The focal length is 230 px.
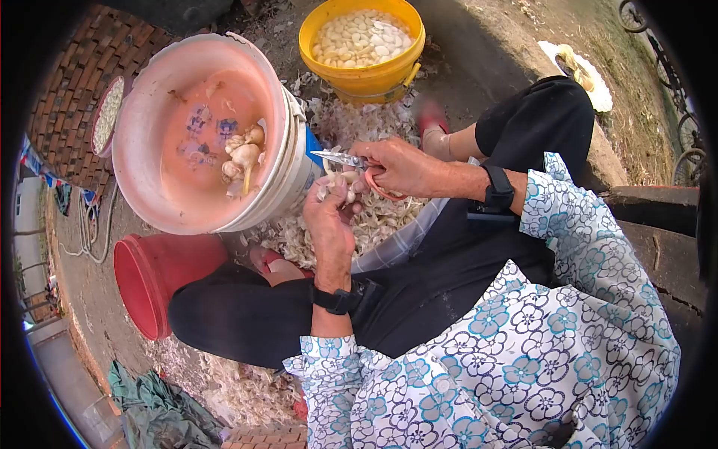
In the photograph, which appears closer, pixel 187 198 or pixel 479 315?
pixel 479 315

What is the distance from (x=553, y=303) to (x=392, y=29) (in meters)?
0.591

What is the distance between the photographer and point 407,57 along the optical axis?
1.153ft

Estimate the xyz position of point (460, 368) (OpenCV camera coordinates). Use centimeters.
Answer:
(8.8, 12.7, 16.9)

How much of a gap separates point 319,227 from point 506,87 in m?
0.593

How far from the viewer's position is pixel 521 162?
0.853 feet

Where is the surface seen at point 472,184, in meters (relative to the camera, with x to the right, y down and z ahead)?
(0.123, -0.051, 0.238)

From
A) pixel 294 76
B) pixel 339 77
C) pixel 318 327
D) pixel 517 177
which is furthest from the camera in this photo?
pixel 294 76

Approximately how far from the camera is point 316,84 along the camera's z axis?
61.8 centimetres

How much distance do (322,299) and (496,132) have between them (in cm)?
38.0

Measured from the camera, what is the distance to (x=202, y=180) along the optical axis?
1.172 feet

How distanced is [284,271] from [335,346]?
0.352m

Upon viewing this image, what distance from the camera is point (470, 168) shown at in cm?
24.9

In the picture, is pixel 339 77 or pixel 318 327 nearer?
pixel 318 327

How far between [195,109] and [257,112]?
13.4cm

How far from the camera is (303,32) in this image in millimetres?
350

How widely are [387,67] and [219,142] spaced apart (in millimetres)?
343

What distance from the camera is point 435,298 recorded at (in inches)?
9.66

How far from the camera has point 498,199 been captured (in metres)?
0.232

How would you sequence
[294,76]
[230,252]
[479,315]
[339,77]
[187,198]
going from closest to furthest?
[479,315], [187,198], [339,77], [294,76], [230,252]

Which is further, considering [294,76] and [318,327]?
[294,76]

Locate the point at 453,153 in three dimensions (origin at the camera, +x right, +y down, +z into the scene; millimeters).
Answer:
(196, -164, 458)

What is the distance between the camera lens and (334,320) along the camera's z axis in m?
0.277
